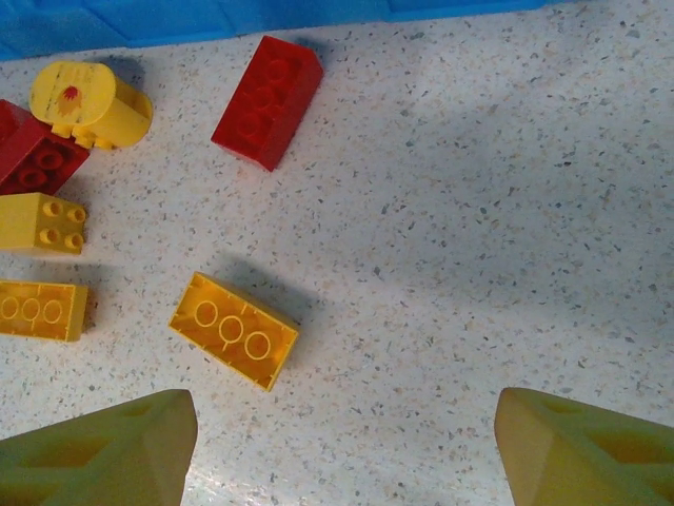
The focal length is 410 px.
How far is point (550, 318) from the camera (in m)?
0.184
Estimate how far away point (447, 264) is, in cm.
19.9
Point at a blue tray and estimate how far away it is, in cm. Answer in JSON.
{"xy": [36, 26], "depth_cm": 22.7}
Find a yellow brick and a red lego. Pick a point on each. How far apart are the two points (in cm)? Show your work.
Yellow brick: at (228, 324), depth ~ 20.2 cm
Red lego: at (275, 92), depth ~ 21.5 cm
Offset in the image plane ~ 12.1 cm
Depth offset = 21.5 - 20.2 = 1.3 cm
Distance = sqrt(offset in the image plane**2 + depth offset**2) = sqrt(12.1**2 + 1.3**2) = 12.2 cm
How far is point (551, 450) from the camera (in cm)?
7.0
